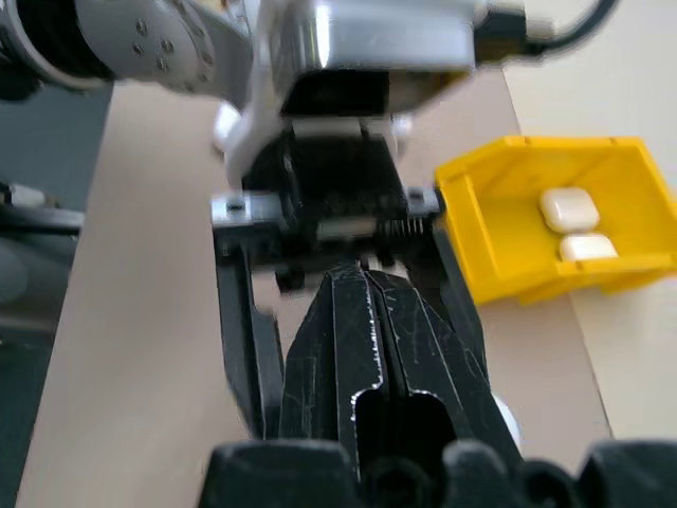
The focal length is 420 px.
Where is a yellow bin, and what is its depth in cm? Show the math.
Location: (636, 206)
Edge pixels: (548, 138), (569, 290)
Apparent span = √((569 − 548)² + (290 − 138)²) = 153 px
Physical span ≈ 12.0 cm
Depth = focal length × physical span ÷ apparent span = 420 × 12.0 ÷ 153 = 32.9 cm
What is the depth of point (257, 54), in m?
0.11
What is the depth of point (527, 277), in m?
0.29
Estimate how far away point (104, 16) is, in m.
0.18
